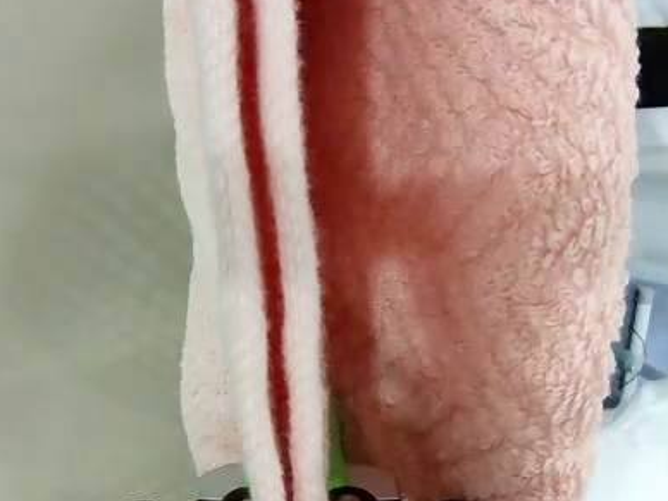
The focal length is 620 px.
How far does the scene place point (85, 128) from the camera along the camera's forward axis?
48.8 cm

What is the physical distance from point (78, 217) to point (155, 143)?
9.3cm

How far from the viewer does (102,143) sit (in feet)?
1.626

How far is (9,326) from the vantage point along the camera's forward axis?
1.644ft

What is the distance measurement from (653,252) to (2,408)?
596 millimetres

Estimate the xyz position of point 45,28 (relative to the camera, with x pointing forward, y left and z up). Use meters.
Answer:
(0.460, 0.238, 0.190)

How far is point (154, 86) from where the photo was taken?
499 millimetres

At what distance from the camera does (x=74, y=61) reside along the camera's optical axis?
0.474 metres

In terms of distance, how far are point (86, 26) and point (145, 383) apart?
1.071 ft

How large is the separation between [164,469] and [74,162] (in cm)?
31.1

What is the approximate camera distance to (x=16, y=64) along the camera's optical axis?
18.04 inches

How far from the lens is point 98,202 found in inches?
19.87

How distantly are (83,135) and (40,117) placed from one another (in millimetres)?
41

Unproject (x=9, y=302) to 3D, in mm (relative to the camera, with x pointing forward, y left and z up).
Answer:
(497, 287, -45)

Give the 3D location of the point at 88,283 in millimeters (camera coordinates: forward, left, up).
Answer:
(516, 215, -28)

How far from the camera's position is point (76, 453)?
54.4cm

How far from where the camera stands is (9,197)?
479 mm
